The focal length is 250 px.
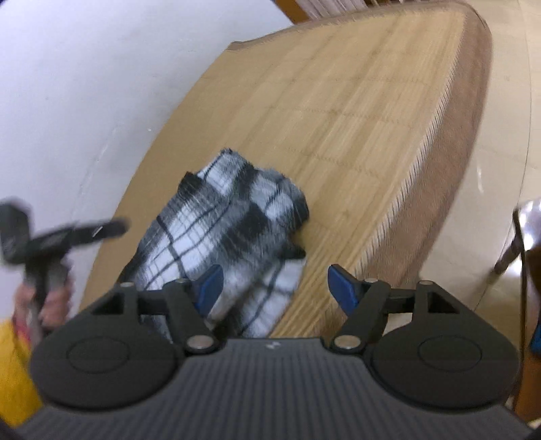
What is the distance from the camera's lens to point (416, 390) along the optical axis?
1.61 inches

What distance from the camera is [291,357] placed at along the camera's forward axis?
0.056 meters

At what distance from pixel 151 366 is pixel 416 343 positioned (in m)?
0.068

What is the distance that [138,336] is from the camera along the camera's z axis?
0.189 ft

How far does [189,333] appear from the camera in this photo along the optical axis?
2.54 inches

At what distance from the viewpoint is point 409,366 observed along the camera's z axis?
48 mm

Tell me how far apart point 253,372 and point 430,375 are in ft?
0.138

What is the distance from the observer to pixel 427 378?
4.3 cm

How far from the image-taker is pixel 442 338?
55 mm

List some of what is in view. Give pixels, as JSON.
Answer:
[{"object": "white wall", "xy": [84, 84]}, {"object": "mat-covered bed", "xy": [372, 118]}]

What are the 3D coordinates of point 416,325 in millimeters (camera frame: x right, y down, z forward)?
(41, 27, 62)

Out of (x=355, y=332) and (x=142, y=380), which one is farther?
(x=355, y=332)

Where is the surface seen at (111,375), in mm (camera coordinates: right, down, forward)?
(-39, 33, 43)

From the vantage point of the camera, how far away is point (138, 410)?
0.036 meters

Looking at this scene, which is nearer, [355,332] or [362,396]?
[362,396]

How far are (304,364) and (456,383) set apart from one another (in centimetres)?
3.8
